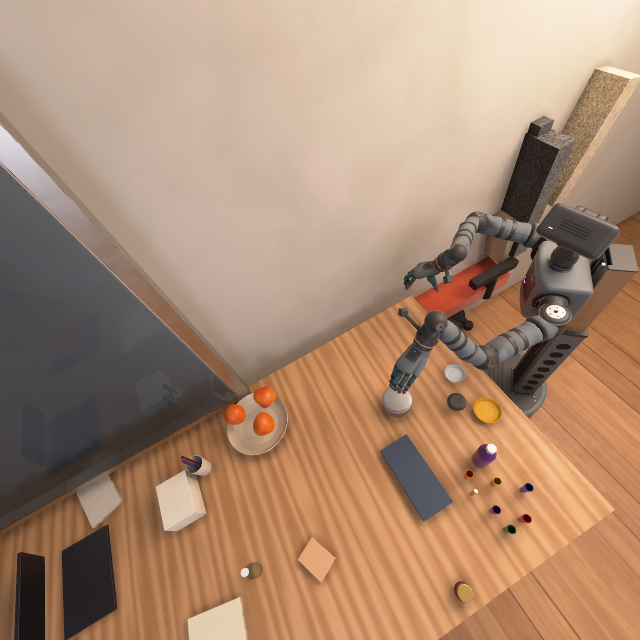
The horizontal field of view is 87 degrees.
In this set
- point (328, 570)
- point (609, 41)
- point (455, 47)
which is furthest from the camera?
point (609, 41)

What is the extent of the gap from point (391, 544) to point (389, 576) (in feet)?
0.283

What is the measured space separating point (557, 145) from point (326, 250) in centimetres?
97.8

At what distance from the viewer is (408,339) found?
4.986 ft

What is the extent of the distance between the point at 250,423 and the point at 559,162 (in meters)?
1.651

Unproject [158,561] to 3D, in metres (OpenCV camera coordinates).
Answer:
(-0.581, 0.869, 1.208)

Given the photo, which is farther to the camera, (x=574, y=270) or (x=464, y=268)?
(x=464, y=268)

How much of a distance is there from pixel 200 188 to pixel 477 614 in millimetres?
2105

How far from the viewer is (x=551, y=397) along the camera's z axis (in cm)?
200.2

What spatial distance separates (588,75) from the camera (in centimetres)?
130.8

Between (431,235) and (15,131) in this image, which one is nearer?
(15,131)

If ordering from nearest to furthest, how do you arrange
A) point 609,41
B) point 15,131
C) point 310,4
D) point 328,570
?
1. point 15,131
2. point 310,4
3. point 328,570
4. point 609,41

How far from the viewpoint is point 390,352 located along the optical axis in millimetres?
1500

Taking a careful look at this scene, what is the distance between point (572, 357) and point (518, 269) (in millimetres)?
658

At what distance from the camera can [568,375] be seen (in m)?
2.054

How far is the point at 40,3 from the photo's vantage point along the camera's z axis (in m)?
0.566

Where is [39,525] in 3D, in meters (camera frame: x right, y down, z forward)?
(-1.130, 0.828, 1.352)

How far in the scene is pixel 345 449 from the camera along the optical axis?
1.306m

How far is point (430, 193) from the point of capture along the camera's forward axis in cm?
135.5

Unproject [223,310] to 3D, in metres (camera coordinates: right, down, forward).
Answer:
(-0.365, -0.036, 1.269)

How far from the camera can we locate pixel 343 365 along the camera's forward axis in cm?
150.5

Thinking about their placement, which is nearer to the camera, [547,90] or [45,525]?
[547,90]

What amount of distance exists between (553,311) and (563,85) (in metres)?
0.912
